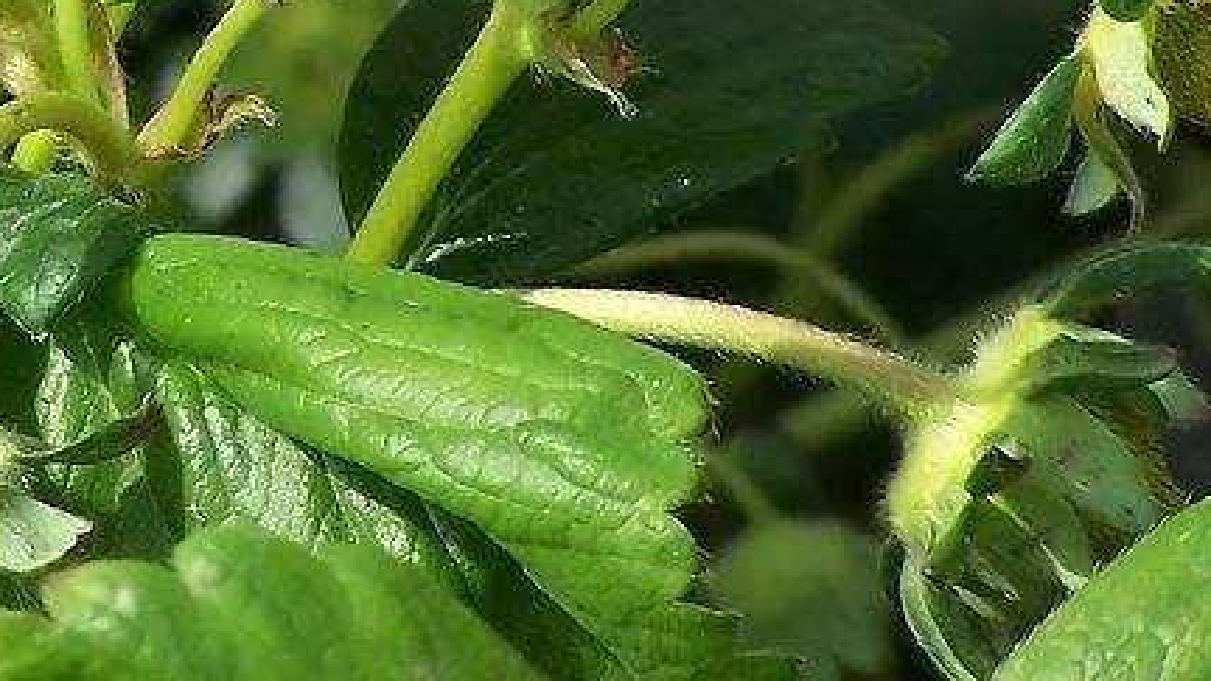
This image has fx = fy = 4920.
Operator: What would you say the width of the hairy stem at x=755, y=340 is?
Robot: Approx. 0.1 inches.
Operator: From where this photo was taken, how far away is the hairy stem at x=755, y=340?
Robot: Approx. 9.7 inches.
